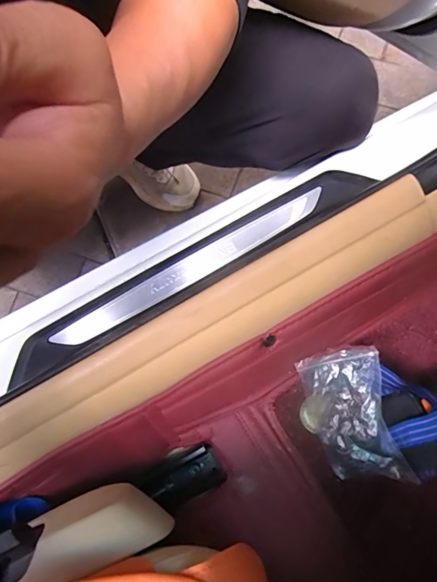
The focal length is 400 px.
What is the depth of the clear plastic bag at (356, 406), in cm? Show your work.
Edges: (354, 347), (396, 480)
Physical size: about 14.2 cm
Size in pixels = sqrt((396 - 354)^2 + (480 - 347)^2) = 139 px
Distance = focal length * physical size / size in pixels = 400 * 14.2 / 139 = 40.9 cm
